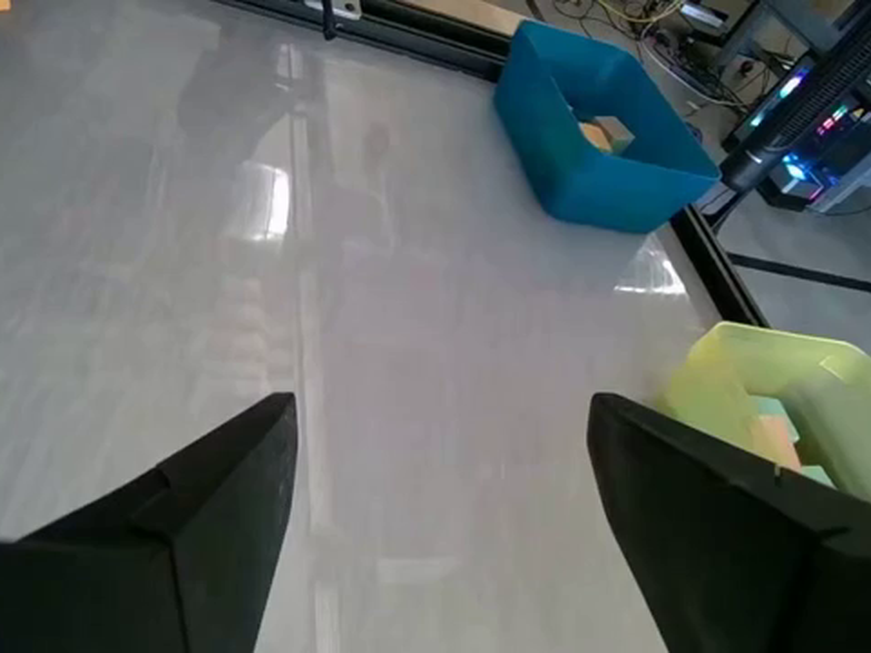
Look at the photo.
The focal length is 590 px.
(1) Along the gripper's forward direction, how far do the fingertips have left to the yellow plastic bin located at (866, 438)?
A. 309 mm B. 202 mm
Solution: B. 202 mm
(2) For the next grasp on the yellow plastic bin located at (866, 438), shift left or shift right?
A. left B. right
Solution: B. right
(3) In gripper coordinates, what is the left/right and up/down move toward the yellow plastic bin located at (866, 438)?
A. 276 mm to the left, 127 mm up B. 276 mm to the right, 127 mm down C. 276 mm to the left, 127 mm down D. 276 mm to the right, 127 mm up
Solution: B. 276 mm to the right, 127 mm down
